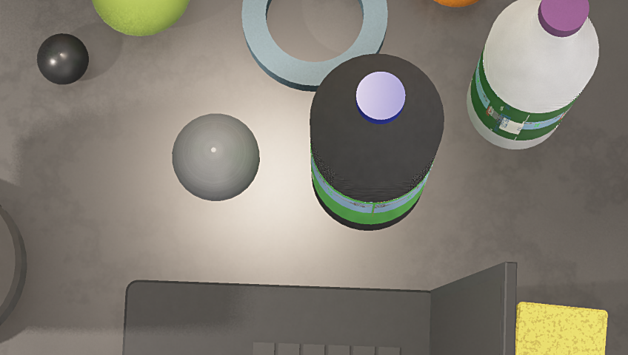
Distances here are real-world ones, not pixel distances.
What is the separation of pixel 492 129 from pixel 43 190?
13.78 inches

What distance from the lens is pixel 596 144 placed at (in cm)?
145.4

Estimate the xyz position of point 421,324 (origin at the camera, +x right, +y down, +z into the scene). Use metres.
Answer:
(0.082, 0.112, 1.421)

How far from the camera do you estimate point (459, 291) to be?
4.378ft

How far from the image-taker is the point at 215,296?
1.43 meters

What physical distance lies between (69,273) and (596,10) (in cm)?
45.9

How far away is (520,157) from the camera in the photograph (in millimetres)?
1453

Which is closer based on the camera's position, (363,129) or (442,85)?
(363,129)

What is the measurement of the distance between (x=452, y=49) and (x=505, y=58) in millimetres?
212

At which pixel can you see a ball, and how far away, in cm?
[215, 157], 138.6 cm

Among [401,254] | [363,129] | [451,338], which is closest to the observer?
[363,129]

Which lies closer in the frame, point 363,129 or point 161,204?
point 363,129

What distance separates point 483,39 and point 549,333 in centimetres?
24.0

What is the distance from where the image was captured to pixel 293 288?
142.6 centimetres

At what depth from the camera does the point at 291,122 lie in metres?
1.46

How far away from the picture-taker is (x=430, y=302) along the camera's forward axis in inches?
56.03

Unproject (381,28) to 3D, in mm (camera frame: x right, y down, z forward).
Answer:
(52, -115, 1444)

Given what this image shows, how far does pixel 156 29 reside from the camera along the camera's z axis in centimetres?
142.6
